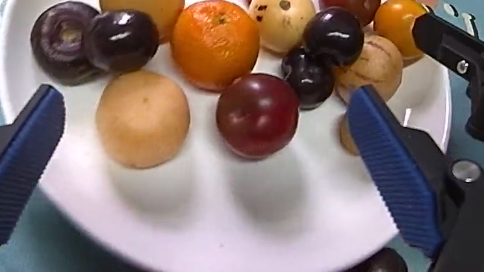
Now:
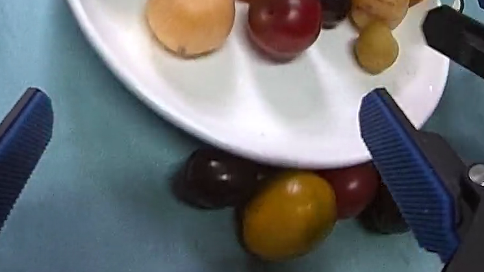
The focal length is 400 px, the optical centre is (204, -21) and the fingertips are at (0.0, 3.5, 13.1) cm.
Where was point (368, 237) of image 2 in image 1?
out of view
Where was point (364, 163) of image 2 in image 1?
out of view
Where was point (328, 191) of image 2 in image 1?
out of view
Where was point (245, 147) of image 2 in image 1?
out of view
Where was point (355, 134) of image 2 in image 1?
[333, 234]
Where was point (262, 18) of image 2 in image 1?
[227, 120]
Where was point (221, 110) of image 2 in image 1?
[179, 222]
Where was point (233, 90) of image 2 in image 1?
[195, 198]
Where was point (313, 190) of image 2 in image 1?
out of view
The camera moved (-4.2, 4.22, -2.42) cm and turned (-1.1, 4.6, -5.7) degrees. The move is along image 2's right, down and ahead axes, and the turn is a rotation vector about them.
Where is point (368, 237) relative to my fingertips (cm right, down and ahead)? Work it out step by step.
Same point in image 1: out of view, so can't triangulate
Depth by eye: about 15.8 cm
Right of the camera: about 8.3 cm
Down from the camera: about 13.0 cm
Offset = (right, down, depth) - fingertips = (8.3, 13.0, 15.8) - (0.0, 3.5, 13.1) = (8.3, 9.5, 2.7) cm
If I closed now, would that point be between the fingertips? no
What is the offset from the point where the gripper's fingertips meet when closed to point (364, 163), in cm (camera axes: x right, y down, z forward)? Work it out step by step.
Same point in image 1: out of view, so can't triangulate
Depth by eye: about 15.9 cm
Right of the camera: about 7.3 cm
Down from the camera: about 8.5 cm
Offset = (right, down, depth) - fingertips = (7.3, 8.5, 15.9) - (0.0, 3.5, 13.1) = (7.3, 5.0, 2.8) cm
If I closed now, would that point be between the fingertips? no
